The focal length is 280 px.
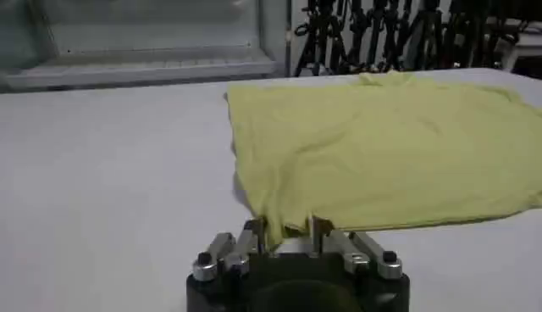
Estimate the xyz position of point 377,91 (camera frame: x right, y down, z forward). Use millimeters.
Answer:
(201, -130, 532)

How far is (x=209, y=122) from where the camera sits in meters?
0.42

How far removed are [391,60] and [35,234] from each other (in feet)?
5.08

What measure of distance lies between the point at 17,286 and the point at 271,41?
3.520ft

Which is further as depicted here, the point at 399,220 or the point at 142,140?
the point at 142,140

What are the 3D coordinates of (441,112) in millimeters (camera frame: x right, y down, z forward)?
(274, -76, 448)

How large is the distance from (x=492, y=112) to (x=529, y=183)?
0.698 feet

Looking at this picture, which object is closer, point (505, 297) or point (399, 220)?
point (505, 297)

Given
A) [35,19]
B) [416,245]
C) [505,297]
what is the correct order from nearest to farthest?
[505,297] → [416,245] → [35,19]

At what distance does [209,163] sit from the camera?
1.068ft

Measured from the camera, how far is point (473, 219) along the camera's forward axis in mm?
244

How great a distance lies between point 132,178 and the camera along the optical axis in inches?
11.72

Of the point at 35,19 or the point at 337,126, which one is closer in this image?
the point at 337,126

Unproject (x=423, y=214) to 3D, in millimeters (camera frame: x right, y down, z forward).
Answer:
(134, 48, 246)

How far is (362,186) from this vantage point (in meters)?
0.28

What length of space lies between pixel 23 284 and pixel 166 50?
1231 mm

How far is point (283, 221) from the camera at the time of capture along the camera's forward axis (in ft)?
0.78

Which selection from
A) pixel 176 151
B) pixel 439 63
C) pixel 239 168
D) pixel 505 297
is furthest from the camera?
pixel 439 63

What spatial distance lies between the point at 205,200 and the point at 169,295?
0.324 ft

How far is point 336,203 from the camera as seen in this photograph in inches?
10.19

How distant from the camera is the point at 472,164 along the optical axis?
0.32 meters

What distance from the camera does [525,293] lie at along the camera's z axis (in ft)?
0.60

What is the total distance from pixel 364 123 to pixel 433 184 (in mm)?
152
